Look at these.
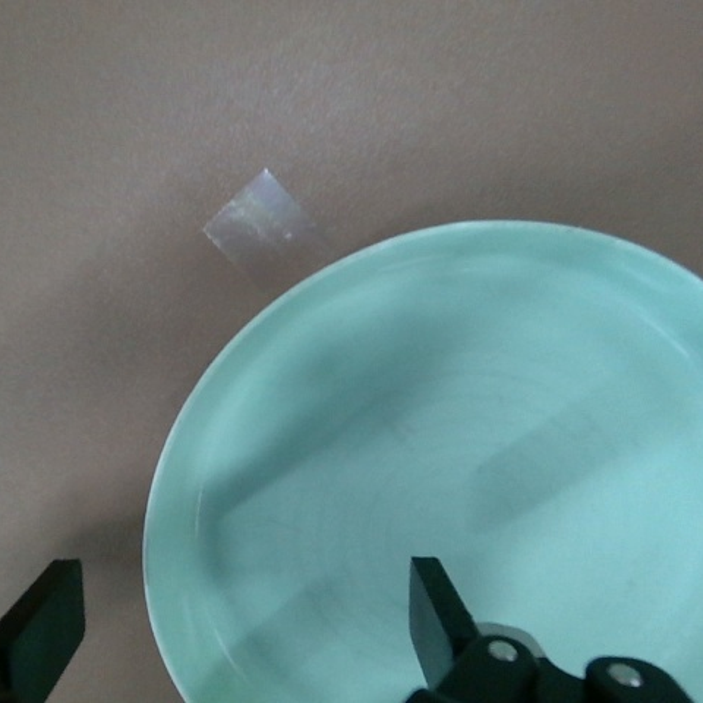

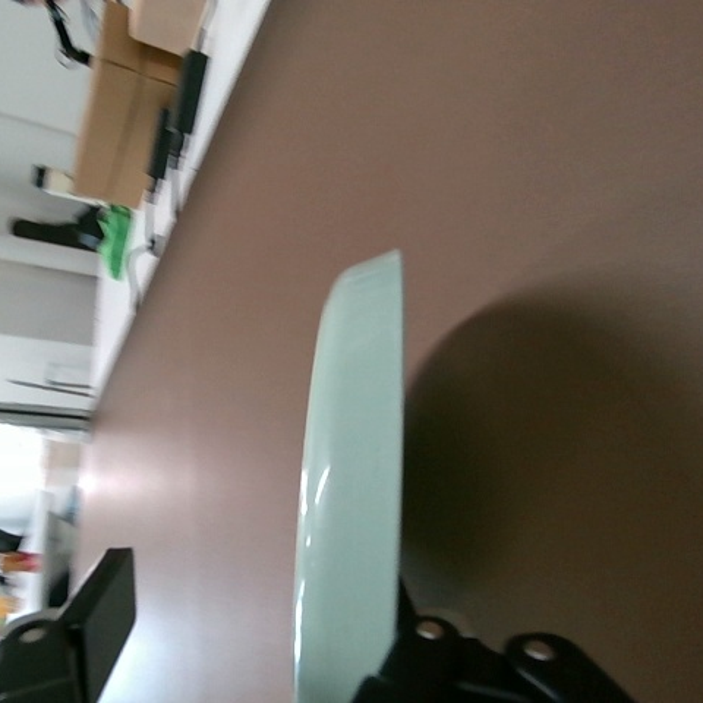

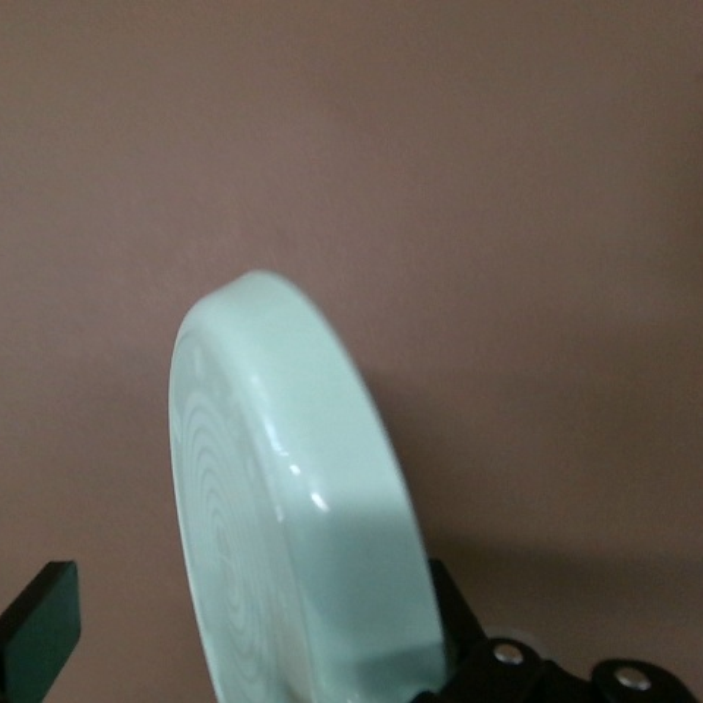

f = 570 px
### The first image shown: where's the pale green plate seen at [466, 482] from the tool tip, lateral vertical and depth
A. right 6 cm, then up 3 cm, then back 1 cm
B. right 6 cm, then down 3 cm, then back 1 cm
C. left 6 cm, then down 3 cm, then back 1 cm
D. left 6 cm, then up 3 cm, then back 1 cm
A

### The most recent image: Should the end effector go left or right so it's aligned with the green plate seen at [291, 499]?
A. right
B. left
A

